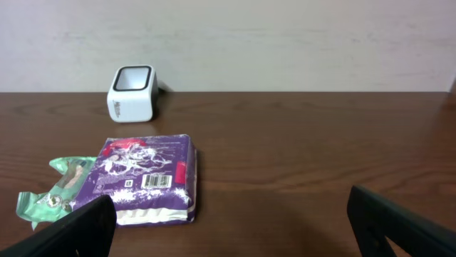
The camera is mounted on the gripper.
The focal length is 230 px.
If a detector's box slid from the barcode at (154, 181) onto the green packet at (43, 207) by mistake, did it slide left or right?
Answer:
Left
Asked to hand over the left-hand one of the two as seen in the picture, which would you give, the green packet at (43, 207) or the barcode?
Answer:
The green packet
